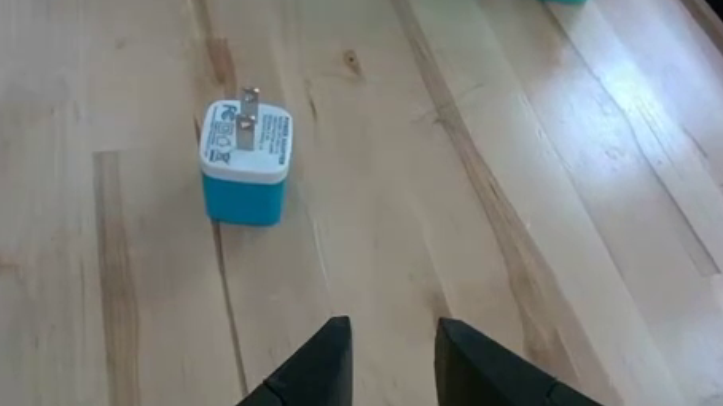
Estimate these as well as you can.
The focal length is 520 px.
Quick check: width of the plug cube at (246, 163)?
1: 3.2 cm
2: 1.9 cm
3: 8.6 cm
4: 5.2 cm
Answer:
1
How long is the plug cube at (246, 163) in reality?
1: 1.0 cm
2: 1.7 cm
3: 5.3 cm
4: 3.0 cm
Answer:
3
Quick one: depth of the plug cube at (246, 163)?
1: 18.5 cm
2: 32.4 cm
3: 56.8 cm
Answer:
1
